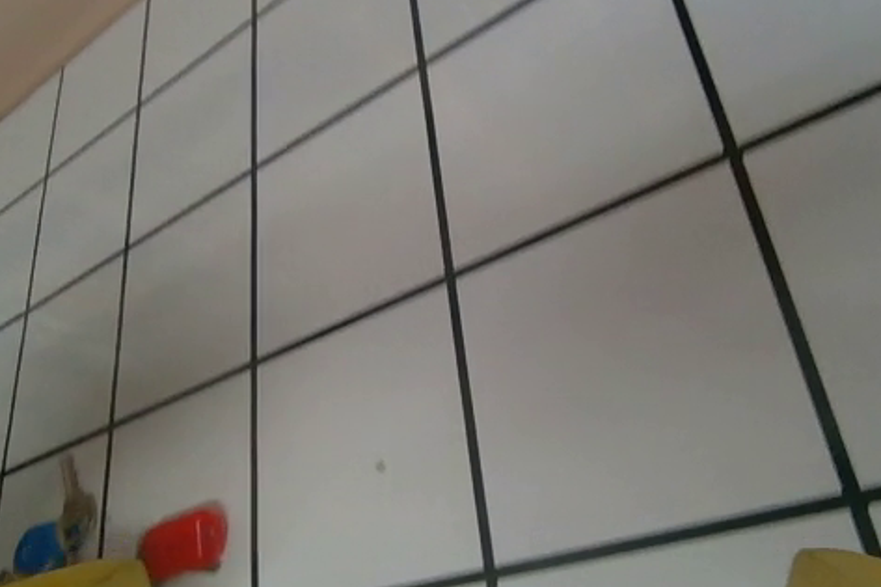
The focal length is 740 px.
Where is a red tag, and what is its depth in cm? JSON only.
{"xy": [187, 541], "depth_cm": 28.2}
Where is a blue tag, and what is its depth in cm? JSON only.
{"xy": [38, 548], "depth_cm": 34.8}
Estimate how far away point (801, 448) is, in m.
0.178
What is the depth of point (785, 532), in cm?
17.5
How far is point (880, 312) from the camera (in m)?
0.177
